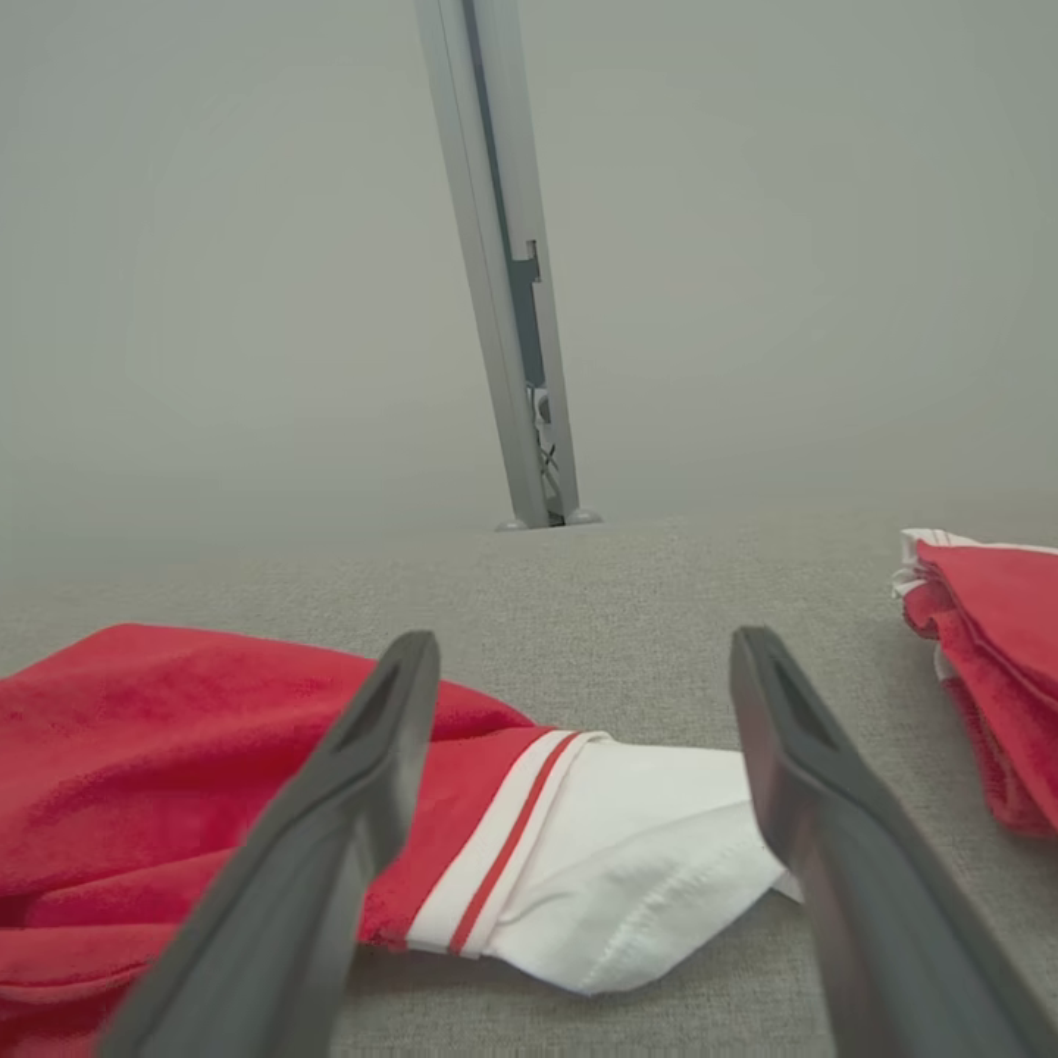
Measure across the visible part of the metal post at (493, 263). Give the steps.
True size ≈ 7.0 cm
Endpoints: (465, 268), (544, 255)
Size in the image = √((544 - 465)² + (268 - 255)²) = 80 px
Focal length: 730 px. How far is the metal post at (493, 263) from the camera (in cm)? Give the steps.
Depth = focal length · true size / size in the image = 730 · 7.0 / 80 = 63.9 cm
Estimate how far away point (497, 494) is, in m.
0.76
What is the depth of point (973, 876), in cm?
21.1
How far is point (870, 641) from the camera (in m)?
0.31
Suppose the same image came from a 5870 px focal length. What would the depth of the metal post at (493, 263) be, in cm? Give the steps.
Depth = focal length · true size / size in the image = 5870 · 7.0 / 80 = 513.6 cm
